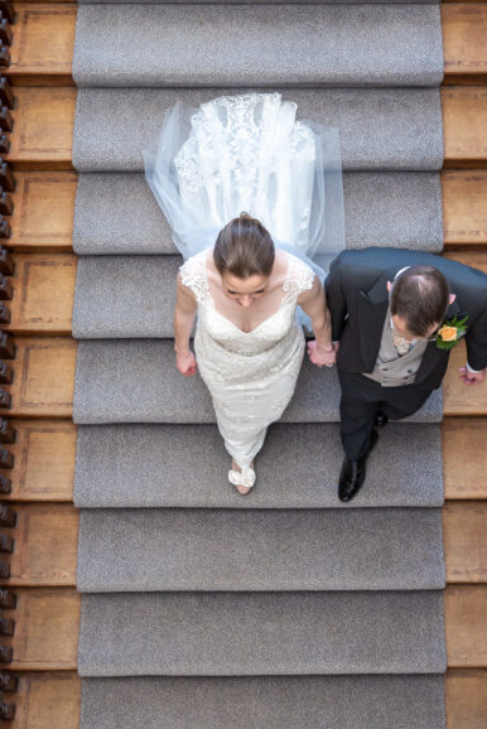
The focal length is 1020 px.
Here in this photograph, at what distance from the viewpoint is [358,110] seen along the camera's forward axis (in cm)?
452

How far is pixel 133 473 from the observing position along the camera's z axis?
14.6ft

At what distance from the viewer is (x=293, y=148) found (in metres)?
4.28

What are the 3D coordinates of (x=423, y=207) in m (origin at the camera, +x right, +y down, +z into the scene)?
(0.79, -0.69, 4.50)

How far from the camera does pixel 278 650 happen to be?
4474 mm

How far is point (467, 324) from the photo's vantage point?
3.42 metres

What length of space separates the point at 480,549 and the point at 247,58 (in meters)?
2.35

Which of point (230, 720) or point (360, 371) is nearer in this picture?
point (360, 371)

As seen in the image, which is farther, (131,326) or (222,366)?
(131,326)

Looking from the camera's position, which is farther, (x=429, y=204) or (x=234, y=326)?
(x=429, y=204)

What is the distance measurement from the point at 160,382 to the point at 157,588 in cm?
87

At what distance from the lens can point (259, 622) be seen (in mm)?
4510

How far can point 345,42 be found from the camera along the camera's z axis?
4.49 metres

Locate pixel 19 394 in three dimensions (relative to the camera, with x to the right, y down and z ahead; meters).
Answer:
(-0.99, 0.13, 4.48)

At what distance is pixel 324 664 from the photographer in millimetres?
4459

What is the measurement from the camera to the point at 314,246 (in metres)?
4.22

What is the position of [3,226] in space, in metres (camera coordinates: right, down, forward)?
(-1.05, -0.60, 4.38)

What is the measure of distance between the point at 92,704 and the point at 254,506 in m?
1.09

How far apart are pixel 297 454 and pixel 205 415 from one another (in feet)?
1.42

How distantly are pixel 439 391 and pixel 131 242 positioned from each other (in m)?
1.47

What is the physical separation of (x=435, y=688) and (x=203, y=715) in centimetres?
99
